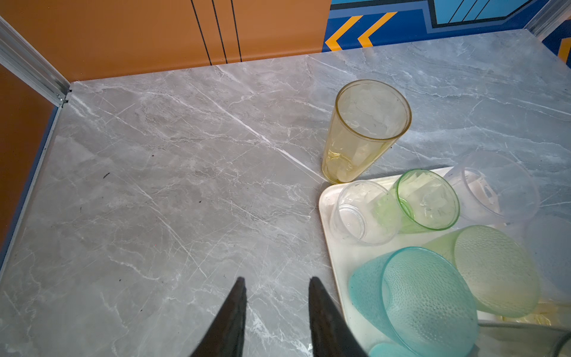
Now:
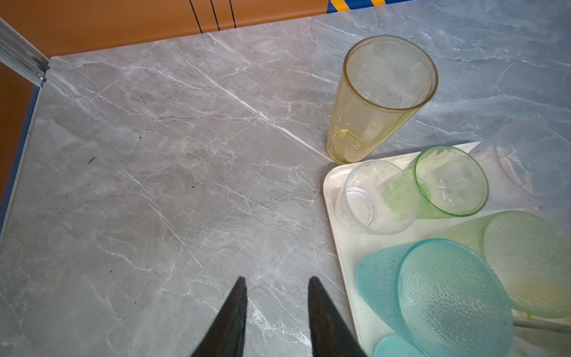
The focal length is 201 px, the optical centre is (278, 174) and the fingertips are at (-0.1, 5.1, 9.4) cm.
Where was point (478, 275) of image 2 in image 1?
[450, 279]
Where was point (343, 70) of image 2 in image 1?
[335, 104]
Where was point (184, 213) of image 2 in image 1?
[191, 226]
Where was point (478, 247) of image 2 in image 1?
[450, 256]
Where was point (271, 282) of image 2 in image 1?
[270, 292]
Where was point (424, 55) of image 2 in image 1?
[400, 95]
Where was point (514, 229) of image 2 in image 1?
[483, 242]
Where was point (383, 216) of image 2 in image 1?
[372, 231]
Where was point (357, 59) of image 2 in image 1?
[346, 97]
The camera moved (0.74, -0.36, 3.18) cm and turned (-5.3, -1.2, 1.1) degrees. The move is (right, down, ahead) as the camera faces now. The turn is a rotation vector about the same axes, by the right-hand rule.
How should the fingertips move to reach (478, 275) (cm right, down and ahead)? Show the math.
Same point in image 1: (450, 279)
Lens distortion: small
Without the rotation = (450, 279) rotated by (5.3, 1.2, -1.1) degrees = (452, 255)
Shift in x = 452 - 478 = -26 px
Pixels from centre = 452 - 278 = 174 px
Depth = (focal length * move right - pixels from centre * move ahead) / shift = (201 * 0.74 - 174 * 3.18) / (-26) = (148.74 - 553.32) / (-26) = -404.58 / (-26) = 15.6 cm
Right of the camera ≈ 15.6 cm
Down from the camera ≈ 7.3 cm
Offset = (right, down, depth) - fingertips = (15.6, 7.3, 15.6) - (-0.1, 5.1, 9.4) = (15.7, 2.2, 6.2) cm
Between the fingers? no
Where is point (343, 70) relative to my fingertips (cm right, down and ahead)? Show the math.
Same point in image 1: (335, 104)
Lens distortion: small, but non-square pixels can throw off triangulation
Depth by eye ≈ 18.4 cm
Right of the camera ≈ 6.0 cm
Down from the camera ≈ -9.0 cm
Offset = (right, down, depth) - fingertips = (6.0, -9.0, 18.4) - (-0.1, 5.1, 9.4) = (6.1, -14.1, 9.0) cm
Between the fingers? no
